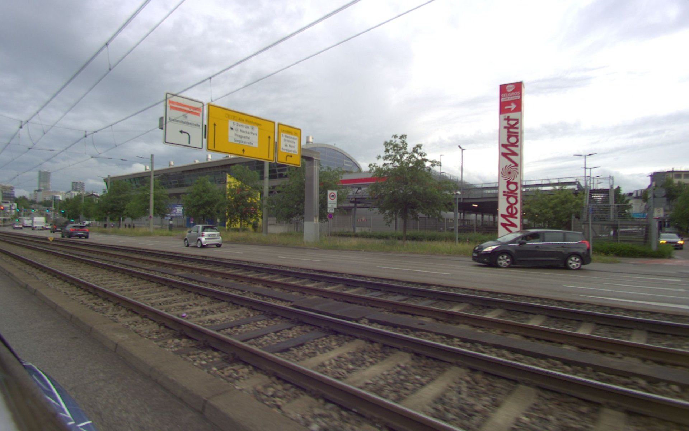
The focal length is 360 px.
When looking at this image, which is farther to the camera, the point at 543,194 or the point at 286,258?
the point at 543,194

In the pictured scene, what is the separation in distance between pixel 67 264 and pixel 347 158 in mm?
65279

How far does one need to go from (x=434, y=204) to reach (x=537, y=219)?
7.27 meters

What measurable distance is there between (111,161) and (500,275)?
2441cm

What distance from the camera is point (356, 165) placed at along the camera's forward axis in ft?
260

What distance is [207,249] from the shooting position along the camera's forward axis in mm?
23377

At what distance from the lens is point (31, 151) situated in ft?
67.8

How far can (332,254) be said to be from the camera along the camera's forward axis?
70.0 feet

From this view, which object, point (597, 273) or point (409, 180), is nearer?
point (597, 273)

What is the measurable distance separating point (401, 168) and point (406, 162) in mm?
1753

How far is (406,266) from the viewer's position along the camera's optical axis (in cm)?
1460

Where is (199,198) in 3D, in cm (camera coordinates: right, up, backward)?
(-1731, 191, -4441)

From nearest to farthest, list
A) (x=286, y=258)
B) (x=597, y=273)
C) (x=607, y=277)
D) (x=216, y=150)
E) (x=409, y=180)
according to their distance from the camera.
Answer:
(x=607, y=277) < (x=597, y=273) < (x=286, y=258) < (x=216, y=150) < (x=409, y=180)

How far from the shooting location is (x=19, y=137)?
20277 millimetres

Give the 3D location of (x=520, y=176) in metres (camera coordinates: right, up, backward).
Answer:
(10.34, 2.10, -20.39)

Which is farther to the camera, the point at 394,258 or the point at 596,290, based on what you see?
the point at 394,258

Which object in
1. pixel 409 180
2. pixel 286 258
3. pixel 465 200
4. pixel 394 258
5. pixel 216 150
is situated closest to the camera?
pixel 286 258

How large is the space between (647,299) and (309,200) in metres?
22.3

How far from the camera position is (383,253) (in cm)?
2229

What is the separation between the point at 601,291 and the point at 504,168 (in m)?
13.7

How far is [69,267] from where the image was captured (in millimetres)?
12871

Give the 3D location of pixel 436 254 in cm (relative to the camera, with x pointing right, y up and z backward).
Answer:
(569, -230, -2091)

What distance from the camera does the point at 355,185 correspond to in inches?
2166
